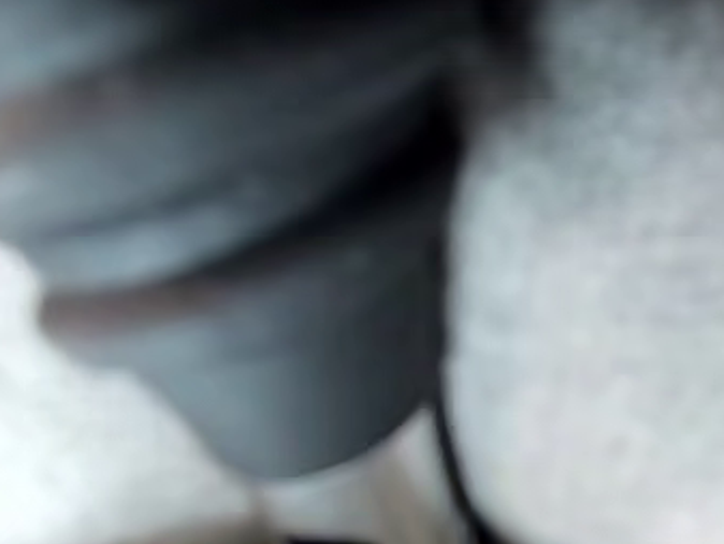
<question>In three-dimensional space, how far apart are the surface at <544, 304> and the surface at <394, 117>?
(A) 0.4 in (B) 0.9 in (C) 0.1 in (D) 0.2 in</question>
<answer>(B)</answer>
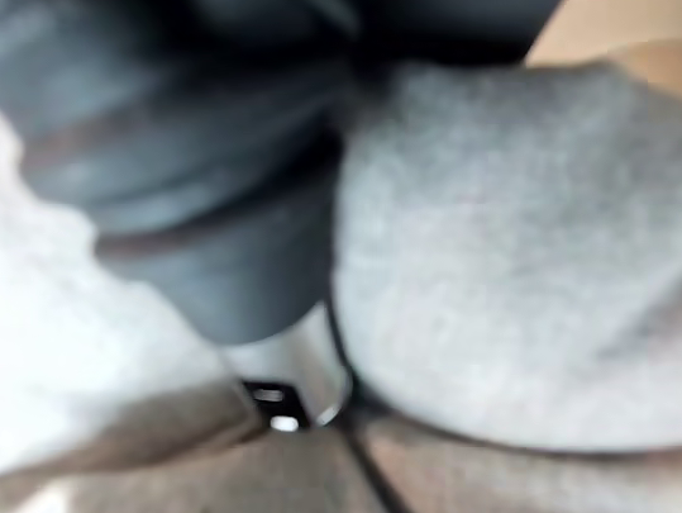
<question>In three-dimensional space, how far apart are the surface at <410, 227> and the surface at <136, 383>?
(A) 1.2 in (B) 2.3 in</question>
<answer>(B)</answer>
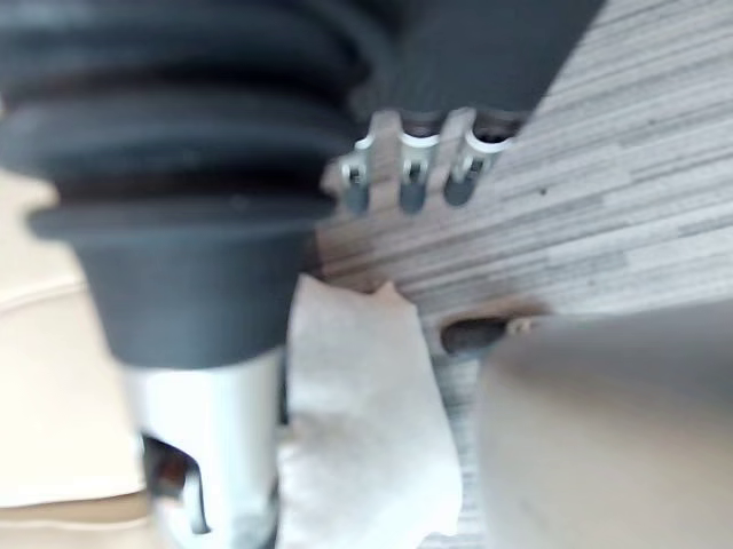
<question>In three-dimensional space, how far apart are the surface at <365, 101> and the surface at <659, 320>?
(A) 12.0 in (B) 6.7 in</question>
<answer>(B)</answer>
